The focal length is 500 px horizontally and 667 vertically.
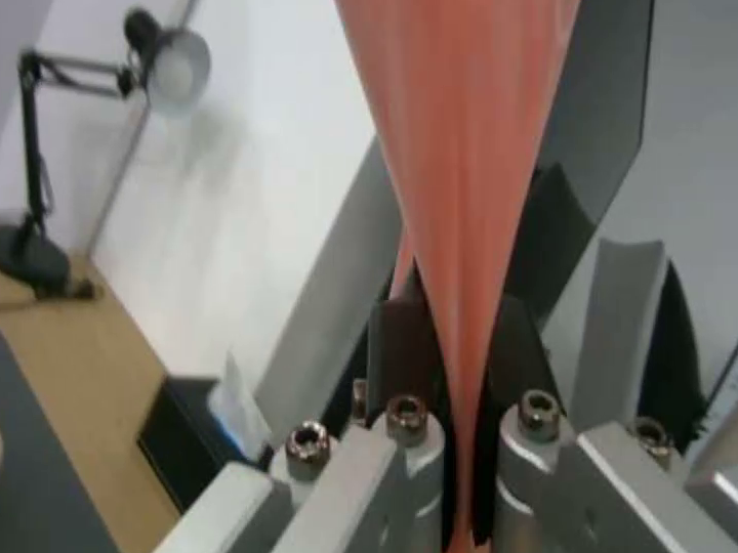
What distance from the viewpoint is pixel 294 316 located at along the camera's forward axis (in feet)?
3.016

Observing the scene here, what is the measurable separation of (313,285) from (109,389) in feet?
1.205

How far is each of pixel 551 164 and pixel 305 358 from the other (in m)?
0.544

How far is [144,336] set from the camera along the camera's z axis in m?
1.055

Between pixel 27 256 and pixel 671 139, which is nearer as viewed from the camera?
pixel 27 256

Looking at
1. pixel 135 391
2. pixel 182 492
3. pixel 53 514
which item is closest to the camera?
pixel 53 514

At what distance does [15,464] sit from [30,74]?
61.3cm

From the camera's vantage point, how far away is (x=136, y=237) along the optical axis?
1.127m

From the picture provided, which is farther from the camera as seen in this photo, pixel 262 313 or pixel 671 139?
pixel 671 139

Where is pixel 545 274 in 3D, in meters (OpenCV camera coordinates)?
(0.439, -0.003, 1.209)

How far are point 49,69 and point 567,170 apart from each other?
1017 millimetres

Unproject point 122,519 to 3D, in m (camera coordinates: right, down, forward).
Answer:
(-0.327, 0.244, 0.677)

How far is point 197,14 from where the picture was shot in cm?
111.3

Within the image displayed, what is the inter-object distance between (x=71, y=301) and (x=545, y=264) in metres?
1.010

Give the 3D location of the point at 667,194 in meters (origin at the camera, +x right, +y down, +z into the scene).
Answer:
(1.456, -0.302, 2.341)

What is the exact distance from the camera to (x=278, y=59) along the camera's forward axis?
98.5 cm

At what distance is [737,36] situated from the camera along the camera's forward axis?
7.406 ft

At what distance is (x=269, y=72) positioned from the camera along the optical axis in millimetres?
993

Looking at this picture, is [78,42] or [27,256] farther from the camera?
[78,42]

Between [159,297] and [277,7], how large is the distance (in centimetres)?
50.8

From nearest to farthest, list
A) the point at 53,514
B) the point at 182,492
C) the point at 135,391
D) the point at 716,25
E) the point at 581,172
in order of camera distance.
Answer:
1. the point at 53,514
2. the point at 182,492
3. the point at 135,391
4. the point at 581,172
5. the point at 716,25

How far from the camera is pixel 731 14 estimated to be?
2281 millimetres

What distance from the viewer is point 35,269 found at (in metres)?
0.957
